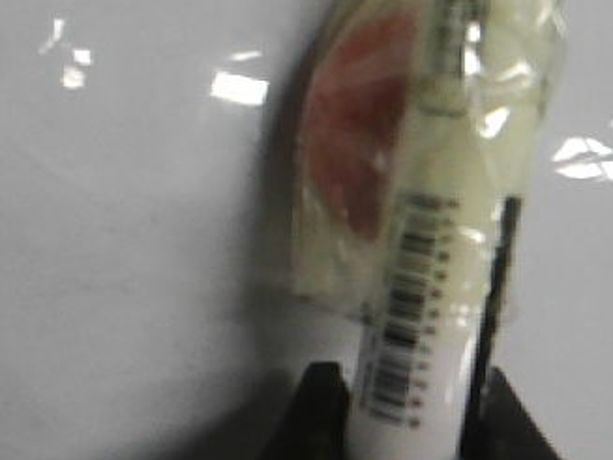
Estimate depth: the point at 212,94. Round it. I'd estimate 12 cm.
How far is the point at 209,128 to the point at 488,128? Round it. Estimated: 4 cm.
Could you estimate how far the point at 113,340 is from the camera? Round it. Roughly 12 cm.
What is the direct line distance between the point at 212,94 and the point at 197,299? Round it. Approximately 3 cm.
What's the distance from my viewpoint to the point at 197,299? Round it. 12 cm or so.
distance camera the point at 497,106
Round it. Somewhere near 9 cm.
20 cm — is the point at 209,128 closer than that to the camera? yes
